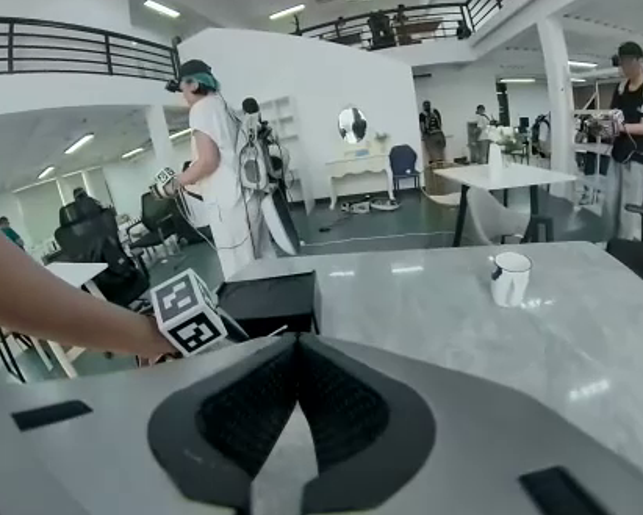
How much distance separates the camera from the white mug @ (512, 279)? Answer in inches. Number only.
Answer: 15.4
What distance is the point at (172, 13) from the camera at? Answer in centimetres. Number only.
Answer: 298.1
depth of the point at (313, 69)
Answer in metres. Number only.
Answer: 2.884
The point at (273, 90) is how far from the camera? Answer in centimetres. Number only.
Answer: 306.1
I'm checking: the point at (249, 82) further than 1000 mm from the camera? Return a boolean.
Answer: True
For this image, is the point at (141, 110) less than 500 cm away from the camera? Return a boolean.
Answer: True
